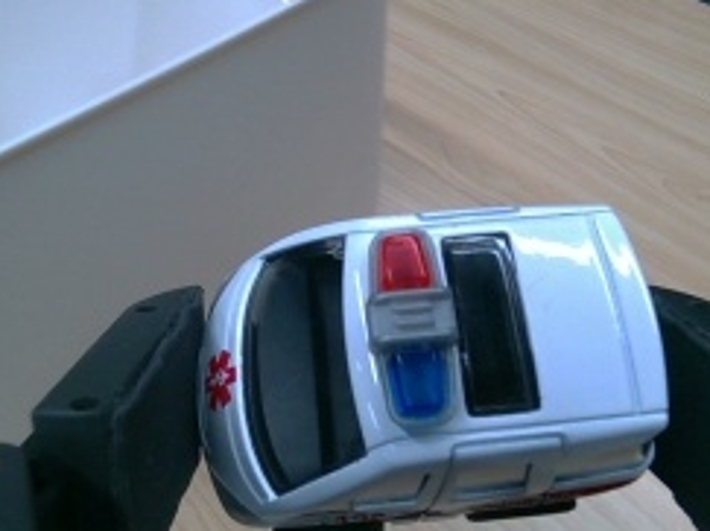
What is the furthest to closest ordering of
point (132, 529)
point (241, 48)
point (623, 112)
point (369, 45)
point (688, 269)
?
point (623, 112)
point (688, 269)
point (369, 45)
point (241, 48)
point (132, 529)

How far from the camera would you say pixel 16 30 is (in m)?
0.309

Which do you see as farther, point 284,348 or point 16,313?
point 16,313

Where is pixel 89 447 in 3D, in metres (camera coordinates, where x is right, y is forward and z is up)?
(-0.028, 0.066, -0.019)

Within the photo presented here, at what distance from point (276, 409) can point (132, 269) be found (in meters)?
0.146

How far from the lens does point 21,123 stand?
33.4cm

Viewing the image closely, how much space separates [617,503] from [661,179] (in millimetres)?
189

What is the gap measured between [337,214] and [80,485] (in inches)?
8.84

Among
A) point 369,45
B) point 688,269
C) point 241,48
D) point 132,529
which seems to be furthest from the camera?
point 688,269

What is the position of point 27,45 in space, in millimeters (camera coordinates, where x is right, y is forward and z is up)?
(-163, 317, 110)

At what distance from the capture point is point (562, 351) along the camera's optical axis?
0.253 ft

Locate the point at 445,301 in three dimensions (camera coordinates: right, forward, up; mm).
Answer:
(11, 74, -4)

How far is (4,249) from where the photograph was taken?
0.568 ft

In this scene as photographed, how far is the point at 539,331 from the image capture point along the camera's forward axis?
3.06 inches

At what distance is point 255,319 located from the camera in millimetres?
86

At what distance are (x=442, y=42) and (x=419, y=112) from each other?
7.6cm

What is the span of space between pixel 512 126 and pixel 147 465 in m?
0.344

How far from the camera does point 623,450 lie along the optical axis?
0.253 ft

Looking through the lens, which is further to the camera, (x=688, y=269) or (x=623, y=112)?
(x=623, y=112)

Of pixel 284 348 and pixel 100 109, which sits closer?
pixel 284 348

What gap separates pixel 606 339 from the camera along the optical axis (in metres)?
0.078

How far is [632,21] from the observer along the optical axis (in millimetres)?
444
